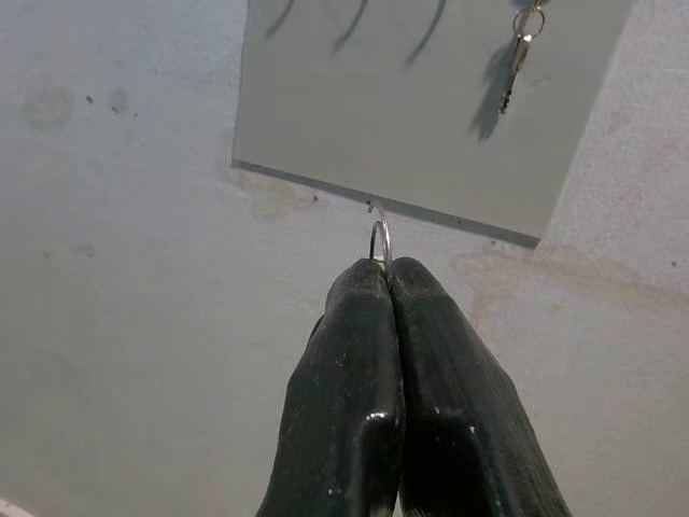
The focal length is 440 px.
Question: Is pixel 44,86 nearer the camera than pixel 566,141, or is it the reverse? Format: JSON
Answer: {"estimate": "pixel 566,141"}

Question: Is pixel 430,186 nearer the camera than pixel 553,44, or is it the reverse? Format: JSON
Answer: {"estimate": "pixel 553,44"}

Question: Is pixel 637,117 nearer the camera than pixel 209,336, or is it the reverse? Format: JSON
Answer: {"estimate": "pixel 637,117"}

